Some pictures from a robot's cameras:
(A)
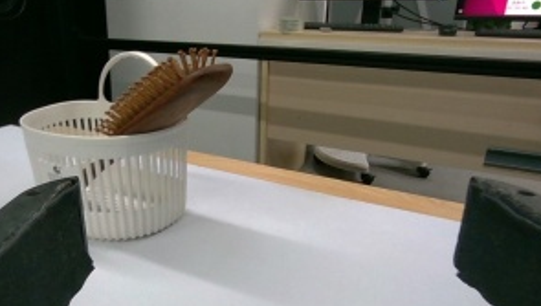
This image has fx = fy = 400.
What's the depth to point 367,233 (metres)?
0.38
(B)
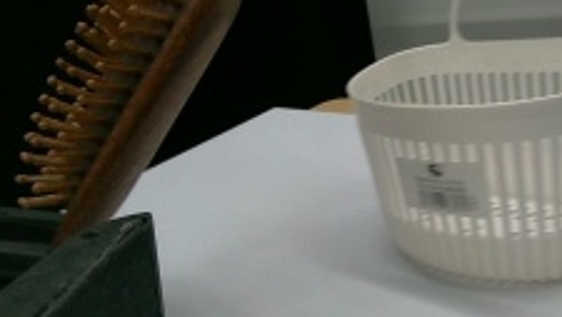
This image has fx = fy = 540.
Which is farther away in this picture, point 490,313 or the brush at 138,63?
point 490,313
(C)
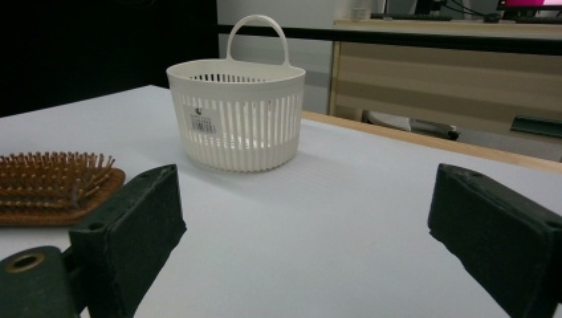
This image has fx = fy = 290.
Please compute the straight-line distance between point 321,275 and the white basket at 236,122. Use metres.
0.16
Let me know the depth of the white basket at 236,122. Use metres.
0.29
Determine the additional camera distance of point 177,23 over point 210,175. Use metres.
1.14
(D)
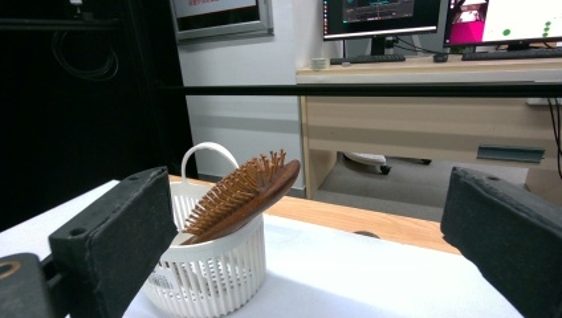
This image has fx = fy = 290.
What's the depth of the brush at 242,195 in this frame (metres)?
0.24
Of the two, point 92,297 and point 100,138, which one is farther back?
point 100,138
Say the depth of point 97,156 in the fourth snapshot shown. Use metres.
1.44
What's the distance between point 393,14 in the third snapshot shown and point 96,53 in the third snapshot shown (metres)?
1.44
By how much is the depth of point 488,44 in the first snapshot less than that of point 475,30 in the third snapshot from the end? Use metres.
0.33
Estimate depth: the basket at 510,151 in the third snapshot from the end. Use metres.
0.23
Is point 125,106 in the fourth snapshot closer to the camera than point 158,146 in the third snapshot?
No
